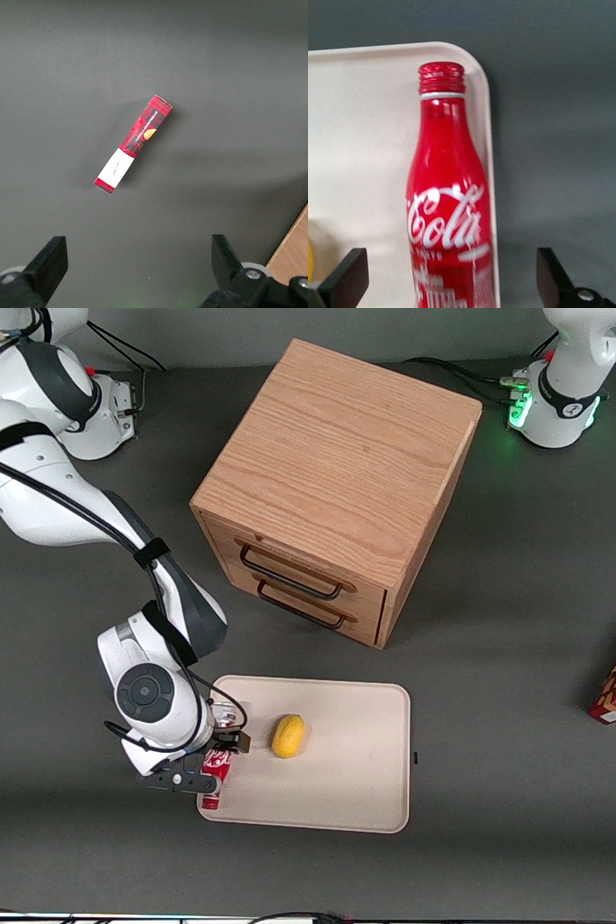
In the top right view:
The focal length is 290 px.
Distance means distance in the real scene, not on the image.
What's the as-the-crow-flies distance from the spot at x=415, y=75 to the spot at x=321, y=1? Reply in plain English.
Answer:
A string stretched from the spot at x=415, y=75 to the spot at x=321, y=1 would measure 3in.
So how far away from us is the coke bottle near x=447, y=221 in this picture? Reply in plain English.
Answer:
The camera depth at the coke bottle near x=447, y=221 is 6in.
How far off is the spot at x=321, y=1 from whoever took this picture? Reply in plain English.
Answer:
As far as I can tell, the spot at x=321, y=1 is 8in from the camera.
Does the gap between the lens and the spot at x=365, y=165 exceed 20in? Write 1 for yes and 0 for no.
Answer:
0
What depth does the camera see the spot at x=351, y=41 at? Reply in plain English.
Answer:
The spot at x=351, y=41 lies at roughly 8in from the camera.
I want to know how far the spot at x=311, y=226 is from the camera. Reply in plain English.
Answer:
The spot at x=311, y=226 is at a depth of 9in.
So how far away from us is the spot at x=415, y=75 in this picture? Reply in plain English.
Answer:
The spot at x=415, y=75 has a depth from the camera of 8in.
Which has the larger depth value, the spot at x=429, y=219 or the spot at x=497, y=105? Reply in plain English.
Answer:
When the spot at x=429, y=219 and the spot at x=497, y=105 are compared by camera distance, the farther is the spot at x=497, y=105.
